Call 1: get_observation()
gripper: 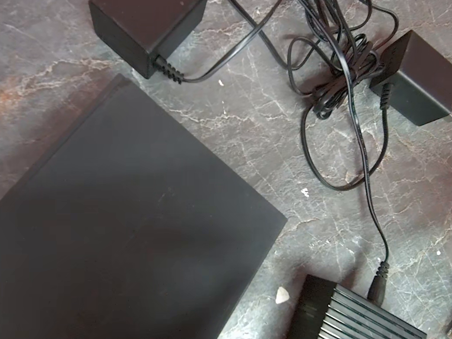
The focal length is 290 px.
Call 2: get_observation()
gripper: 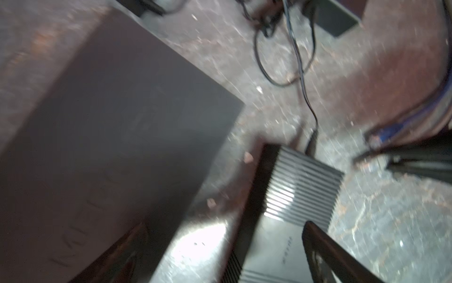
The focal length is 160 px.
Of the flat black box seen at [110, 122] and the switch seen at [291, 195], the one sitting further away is the switch.
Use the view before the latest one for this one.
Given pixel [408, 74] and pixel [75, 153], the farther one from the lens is pixel [408, 74].
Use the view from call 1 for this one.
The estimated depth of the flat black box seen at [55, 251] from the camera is 12 cm.
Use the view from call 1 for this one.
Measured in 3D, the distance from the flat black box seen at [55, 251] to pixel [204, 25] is 14 cm.
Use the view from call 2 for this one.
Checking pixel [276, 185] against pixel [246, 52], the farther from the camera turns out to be pixel [246, 52].
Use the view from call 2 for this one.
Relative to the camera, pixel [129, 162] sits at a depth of 10 cm.
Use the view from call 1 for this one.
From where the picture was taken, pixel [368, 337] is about 14 cm away.
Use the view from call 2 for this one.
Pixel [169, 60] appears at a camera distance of 11 cm.
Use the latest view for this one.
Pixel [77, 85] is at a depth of 9 cm.
